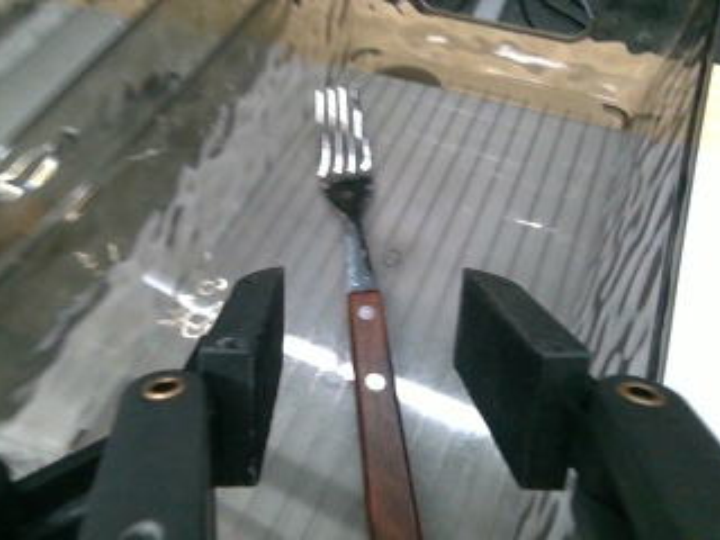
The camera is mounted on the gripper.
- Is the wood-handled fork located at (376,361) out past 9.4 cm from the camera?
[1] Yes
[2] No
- 1
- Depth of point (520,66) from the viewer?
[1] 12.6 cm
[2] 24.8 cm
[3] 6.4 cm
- 2
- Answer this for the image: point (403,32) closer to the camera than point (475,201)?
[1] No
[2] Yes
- 1
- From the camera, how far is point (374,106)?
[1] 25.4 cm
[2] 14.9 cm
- 1
